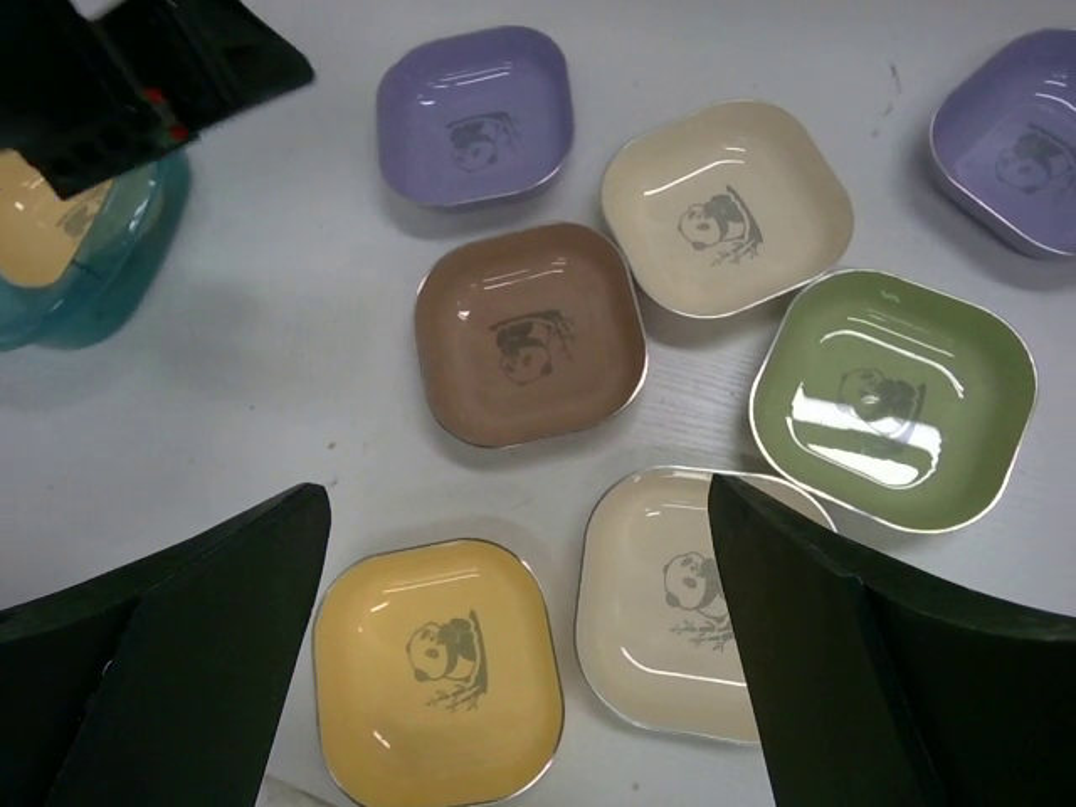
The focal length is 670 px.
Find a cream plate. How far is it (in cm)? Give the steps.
Position in the image: (656, 643)
Edge pixels: (628, 479), (674, 732)
Apparent span = sqrt((674 - 628)**2 + (732 - 479)**2) = 257 px
Actual span ~ 14.7 cm
Distance = focal length * actual span / apparent span = 670 * 14.7 / 257 = 38.3 cm
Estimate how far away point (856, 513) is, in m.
0.394
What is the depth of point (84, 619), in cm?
7.4
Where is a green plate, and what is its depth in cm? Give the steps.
Position in the image: (895, 394)
Edge pixels: (848, 507), (940, 292)
Apparent span = sqrt((940 - 848)**2 + (507 - 292)**2) = 234 px
Actual span ~ 14.1 cm
Distance = focal length * actual span / apparent span = 670 * 14.1 / 234 = 40.4 cm
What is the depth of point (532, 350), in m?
0.452
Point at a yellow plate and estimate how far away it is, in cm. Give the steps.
Position in the image: (434, 664)
Edge pixels: (318, 690), (555, 662)
Apparent span = sqrt((555 - 318)**2 + (690 - 662)**2) = 239 px
Actual span ~ 14.1 cm
Distance = focal length * actual span / apparent span = 670 * 14.1 / 239 = 39.5 cm
